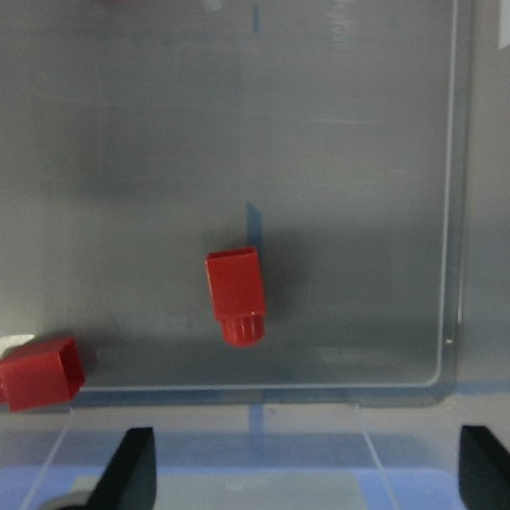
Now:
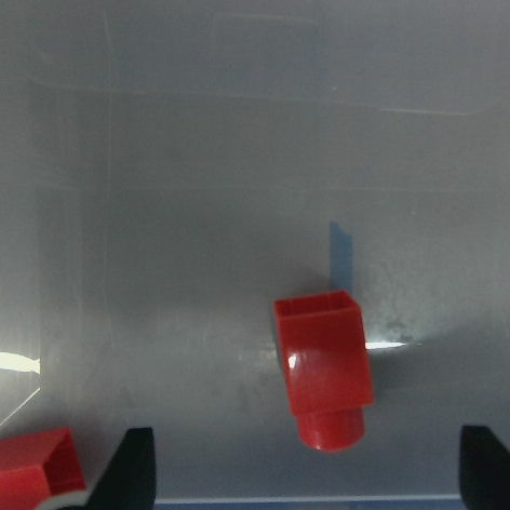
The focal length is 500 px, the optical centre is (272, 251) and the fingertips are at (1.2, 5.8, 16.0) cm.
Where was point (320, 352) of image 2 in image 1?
[233, 281]
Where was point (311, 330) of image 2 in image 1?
[227, 267]
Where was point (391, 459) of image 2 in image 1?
[287, 358]
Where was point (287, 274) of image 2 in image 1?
[217, 237]
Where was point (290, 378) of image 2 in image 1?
[213, 297]
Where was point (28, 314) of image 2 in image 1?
[44, 267]
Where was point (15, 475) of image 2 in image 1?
[42, 359]
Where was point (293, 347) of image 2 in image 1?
[215, 278]
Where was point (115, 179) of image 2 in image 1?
[102, 173]
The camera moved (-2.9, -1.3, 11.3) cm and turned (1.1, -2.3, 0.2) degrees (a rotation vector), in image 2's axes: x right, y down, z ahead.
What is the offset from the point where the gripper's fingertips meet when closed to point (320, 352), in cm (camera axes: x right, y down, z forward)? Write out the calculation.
Same point in image 1: (233, 281)
Lens distortion: small
Corrected for the turn = (233, 281) rotated by (-1.1, 2.3, -0.2) degrees = (253, 291)
Shift in x = 253 - 320 = -67 px
Pixels from centre = 253 - 272 = -19 px
Depth = (focal length * move right - pixels from centre * move ahead) / shift = (500 * (-2.9) - (-19) * 11.3) / (-67) = (-1450 - (-214.7)) / (-67) = -1235.3 / (-67) = 18.4 cm
Right of the camera = (x - centre x) * depth / focal length = (320 - 272) * 18.4 / 500 = 1.8 cm
Down from the camera = (y - centre y) * depth / focal length = (352 - 251) * 18.4 / 500 = 3.7 cm
From the fingertips = (right, down, depth) - fingertips = (1.8, 3.7, 18.4) - (1.2, 5.8, 16.0) = (0.6, -2.1, 2.4) cm
Between the fingers? no
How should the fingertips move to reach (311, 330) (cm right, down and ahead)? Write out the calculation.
Same point in image 1: (227, 267)
Lens distortion: small
Corrected for the turn = (227, 267) rotated by (-1.1, 2.3, -0.2) degrees = (247, 277)
Shift in x = 247 - 311 = -64 px
Pixels from centre = 247 - 272 = -25 px
Depth = (focal length * move right - pixels from centre * move ahead) / shift = (500 * (-2.9) - (-25) * 11.3) / (-64) = (-1450 - (-282.5)) / (-64) = -1167.5 / (-64) = 18.2 cm
Right of the camera = (x - centre x) * depth / focal length = (311 - 272) * 18.2 / 500 = 1.4 cm
Down from the camera = (y - centre y) * depth / focal length = (330 - 251) * 18.2 / 500 = 2.9 cm
From the fingertips = (right, down, depth) - fingertips = (1.4, 2.9, 18.2) - (1.2, 5.8, 16.0) = (0.2, -2.9, 2.2) cm
Between the fingers? no
